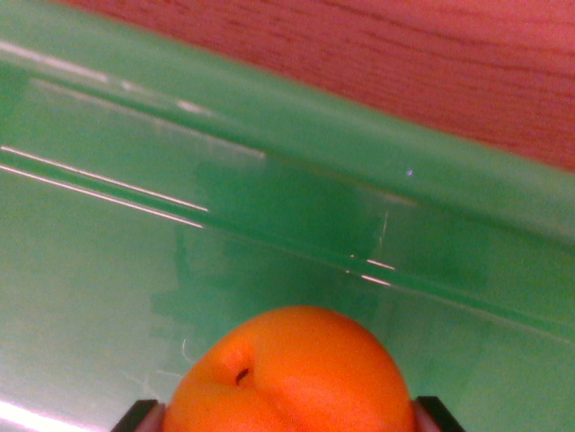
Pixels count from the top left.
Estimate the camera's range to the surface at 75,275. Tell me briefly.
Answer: The surface at 75,275 is at a depth of 20.9 cm.
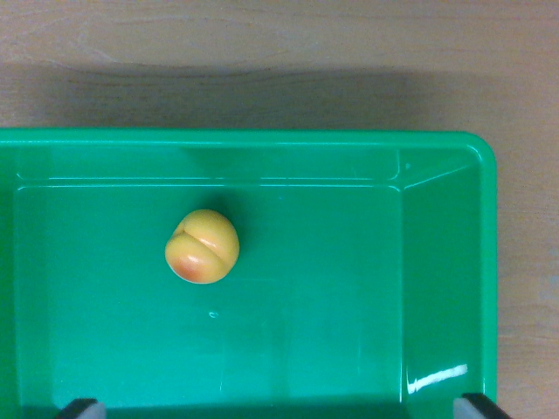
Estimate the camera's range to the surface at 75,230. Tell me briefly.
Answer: The surface at 75,230 is at a depth of 47.4 cm.
